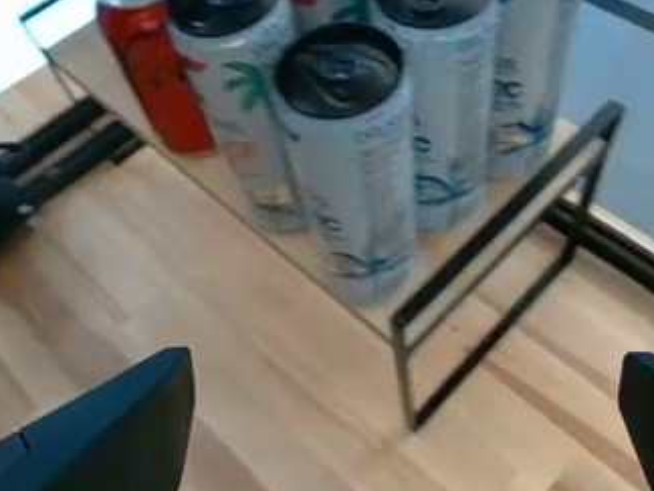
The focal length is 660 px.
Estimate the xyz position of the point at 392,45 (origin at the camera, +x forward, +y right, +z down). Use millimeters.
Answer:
(269, 27, -82)

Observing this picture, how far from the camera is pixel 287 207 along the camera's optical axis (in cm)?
39.3

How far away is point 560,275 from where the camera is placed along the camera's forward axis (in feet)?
1.76

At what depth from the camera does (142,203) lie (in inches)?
25.34

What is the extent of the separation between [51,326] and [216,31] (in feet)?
1.25

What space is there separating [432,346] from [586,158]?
0.633 ft

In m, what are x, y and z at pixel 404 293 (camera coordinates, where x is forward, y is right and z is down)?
(0.371, 0.045, 0.028)

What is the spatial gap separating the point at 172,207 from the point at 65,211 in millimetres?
108

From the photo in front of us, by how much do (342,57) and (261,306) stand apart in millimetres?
325

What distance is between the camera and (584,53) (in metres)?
1.86

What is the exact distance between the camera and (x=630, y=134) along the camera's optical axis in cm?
168.0

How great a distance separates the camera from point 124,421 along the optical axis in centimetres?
8.0

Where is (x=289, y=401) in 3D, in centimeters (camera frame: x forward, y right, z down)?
(51.1, -2.8, 12.1)

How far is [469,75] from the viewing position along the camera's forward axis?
0.30 metres

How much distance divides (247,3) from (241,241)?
0.32 meters

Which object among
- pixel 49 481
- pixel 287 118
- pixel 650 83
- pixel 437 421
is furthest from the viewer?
pixel 650 83

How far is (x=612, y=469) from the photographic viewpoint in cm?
44.7

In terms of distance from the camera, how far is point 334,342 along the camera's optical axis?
0.53 meters

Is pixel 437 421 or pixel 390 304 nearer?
pixel 390 304

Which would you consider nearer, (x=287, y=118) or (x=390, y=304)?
(x=287, y=118)

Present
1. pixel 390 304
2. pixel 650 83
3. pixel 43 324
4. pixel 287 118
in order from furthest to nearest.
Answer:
pixel 650 83
pixel 43 324
pixel 390 304
pixel 287 118

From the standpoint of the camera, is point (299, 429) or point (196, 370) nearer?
point (299, 429)

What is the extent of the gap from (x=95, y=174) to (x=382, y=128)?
0.48m
